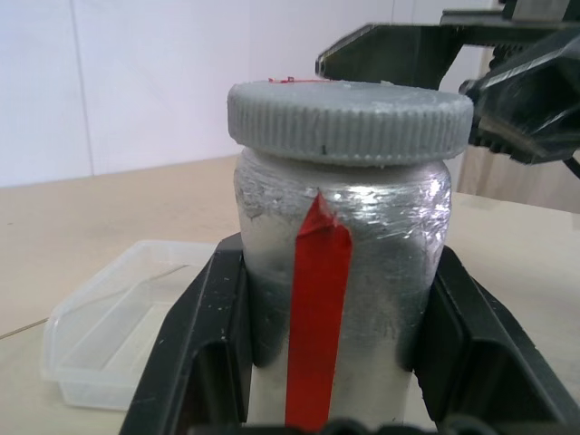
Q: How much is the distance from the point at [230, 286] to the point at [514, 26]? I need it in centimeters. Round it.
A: 13 cm
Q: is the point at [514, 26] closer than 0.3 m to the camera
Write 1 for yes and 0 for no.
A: 1
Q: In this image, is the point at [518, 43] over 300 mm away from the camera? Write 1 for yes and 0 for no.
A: 0
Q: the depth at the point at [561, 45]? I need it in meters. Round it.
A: 0.07 m
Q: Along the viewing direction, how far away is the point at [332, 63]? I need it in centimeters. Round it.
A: 12 cm
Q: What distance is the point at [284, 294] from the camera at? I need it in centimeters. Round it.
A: 7 cm
